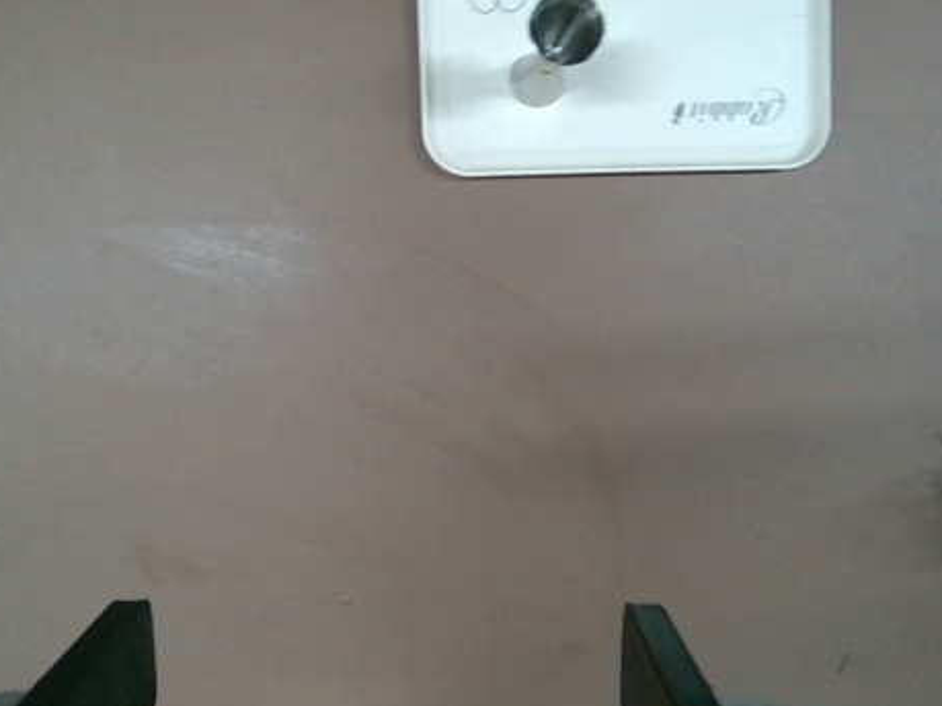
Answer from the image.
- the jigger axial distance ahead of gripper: 33.4 cm
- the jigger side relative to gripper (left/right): Right
